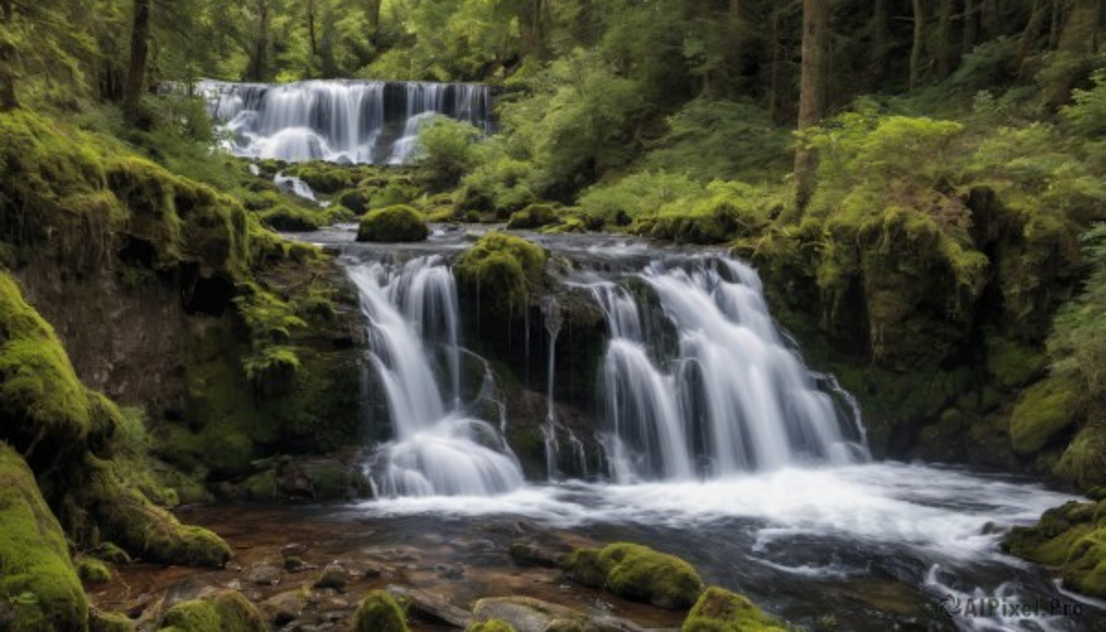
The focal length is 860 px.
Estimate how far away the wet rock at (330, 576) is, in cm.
628.9
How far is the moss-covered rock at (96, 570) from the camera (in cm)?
567.6
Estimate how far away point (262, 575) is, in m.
6.426
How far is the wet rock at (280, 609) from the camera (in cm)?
570.3
